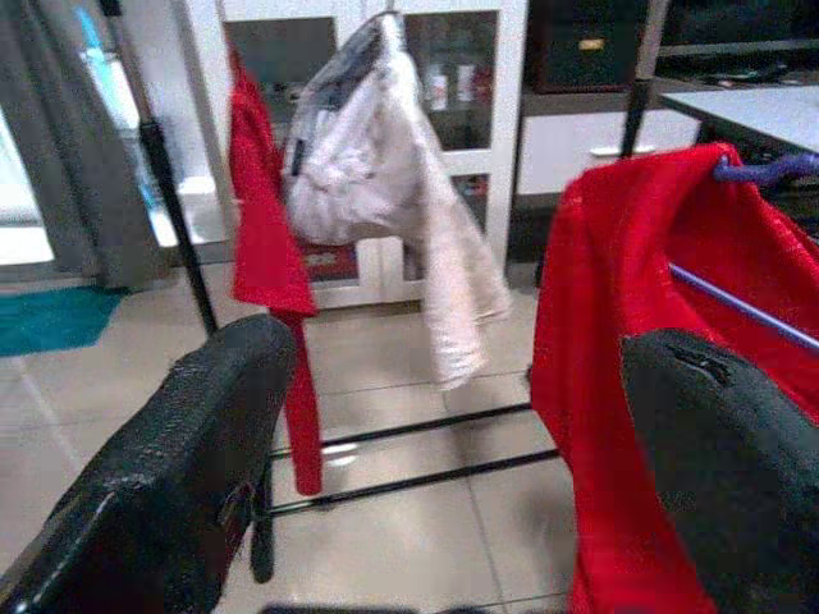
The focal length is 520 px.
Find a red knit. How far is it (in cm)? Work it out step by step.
Pixel: (271, 278)
Edges: (234, 283), (304, 267)
Span in the image = sqrt((304 - 234)**2 + (283 - 267)**2) = 72 px
Physical span ~ 8.0 cm
Distance from the camera = focal length * physical span / span in the image = 520 * 8.0 / 72 = 57.8 cm
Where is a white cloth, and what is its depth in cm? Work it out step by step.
Pixel: (371, 179)
Edges: (316, 242), (453, 187)
Span in the image = sqrt((453 - 316)**2 + (242 - 187)**2) = 148 px
Physical span ~ 20.0 cm
Distance from the camera = focal length * physical span / span in the image = 520 * 20.0 / 148 = 70.3 cm
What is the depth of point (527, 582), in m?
0.861
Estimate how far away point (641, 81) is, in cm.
76.0
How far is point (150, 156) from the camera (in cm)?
65.1
